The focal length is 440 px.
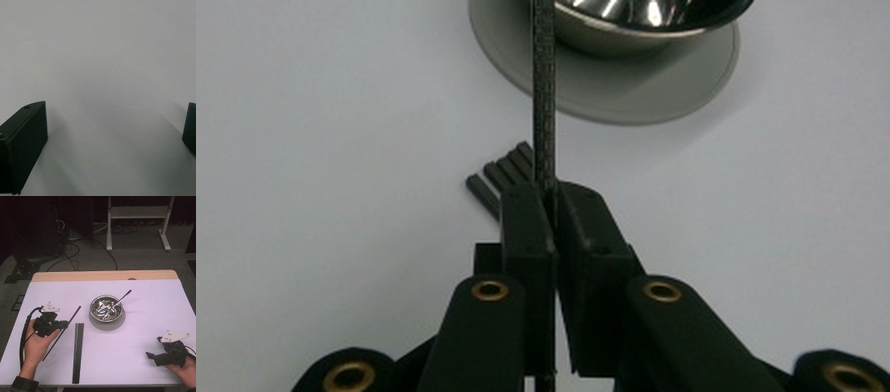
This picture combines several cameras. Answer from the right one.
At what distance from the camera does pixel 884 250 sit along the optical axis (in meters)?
0.228

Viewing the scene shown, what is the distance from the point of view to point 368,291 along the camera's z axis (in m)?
0.176

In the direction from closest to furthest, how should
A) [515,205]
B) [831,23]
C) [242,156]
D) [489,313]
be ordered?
[489,313] → [515,205] → [242,156] → [831,23]

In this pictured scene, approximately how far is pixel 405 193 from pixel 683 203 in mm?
131

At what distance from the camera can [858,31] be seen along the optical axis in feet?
0.970

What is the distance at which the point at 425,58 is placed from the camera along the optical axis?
22.9cm

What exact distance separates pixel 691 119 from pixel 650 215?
0.064 m

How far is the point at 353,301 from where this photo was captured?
0.570 feet

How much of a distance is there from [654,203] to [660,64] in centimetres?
8.3

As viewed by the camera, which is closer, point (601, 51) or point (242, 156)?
point (242, 156)

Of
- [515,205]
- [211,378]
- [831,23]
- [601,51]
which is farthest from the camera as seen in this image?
[831,23]

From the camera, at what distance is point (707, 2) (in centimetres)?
24.0

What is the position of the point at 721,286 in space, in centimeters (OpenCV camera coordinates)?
(7.9, 4.0, 20.4)

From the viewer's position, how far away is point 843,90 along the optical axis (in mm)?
270

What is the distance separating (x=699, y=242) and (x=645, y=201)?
0.030 meters

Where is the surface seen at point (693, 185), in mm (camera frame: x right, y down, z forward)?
(73, -6, 224)

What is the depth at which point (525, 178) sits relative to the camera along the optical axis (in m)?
0.206

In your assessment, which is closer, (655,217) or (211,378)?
(211,378)

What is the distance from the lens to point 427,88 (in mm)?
221

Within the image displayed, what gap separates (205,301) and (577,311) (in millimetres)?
163

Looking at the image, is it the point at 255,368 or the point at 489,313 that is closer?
the point at 489,313

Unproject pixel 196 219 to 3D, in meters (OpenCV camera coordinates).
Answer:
(-0.147, 0.010, 0.176)

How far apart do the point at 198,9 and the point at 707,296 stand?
294mm
